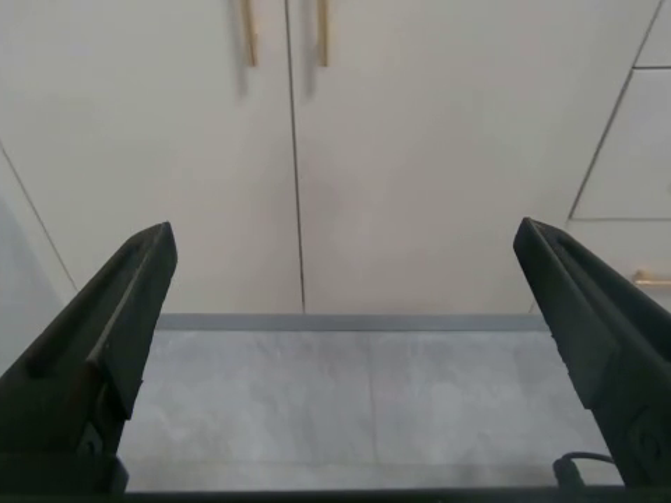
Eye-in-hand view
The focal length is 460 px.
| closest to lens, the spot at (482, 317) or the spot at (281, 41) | The spot at (281, 41) |
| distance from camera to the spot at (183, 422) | 788 millimetres |
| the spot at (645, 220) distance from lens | 717 millimetres |
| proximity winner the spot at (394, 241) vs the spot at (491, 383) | The spot at (394, 241) |
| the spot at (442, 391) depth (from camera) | 846 millimetres |
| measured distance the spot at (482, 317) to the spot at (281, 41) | 664 millimetres |
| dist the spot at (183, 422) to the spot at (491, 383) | 566 millimetres |
